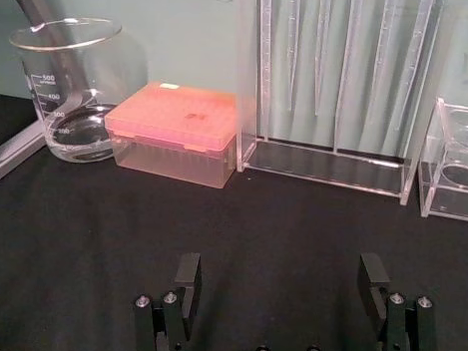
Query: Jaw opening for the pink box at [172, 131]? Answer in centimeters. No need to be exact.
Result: 12 centimeters.
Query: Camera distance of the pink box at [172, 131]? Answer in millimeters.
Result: 338 millimeters.
